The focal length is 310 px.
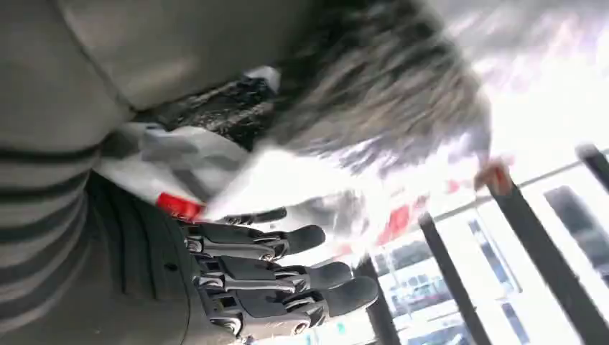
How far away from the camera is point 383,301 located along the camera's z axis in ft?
7.981

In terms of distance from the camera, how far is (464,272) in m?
2.303

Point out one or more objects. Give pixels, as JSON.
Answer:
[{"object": "crumpled parcel", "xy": [373, 108]}]

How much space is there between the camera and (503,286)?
2.186 m

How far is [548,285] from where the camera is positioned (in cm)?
208.8

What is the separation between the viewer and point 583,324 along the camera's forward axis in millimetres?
1957

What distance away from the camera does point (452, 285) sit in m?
2.291
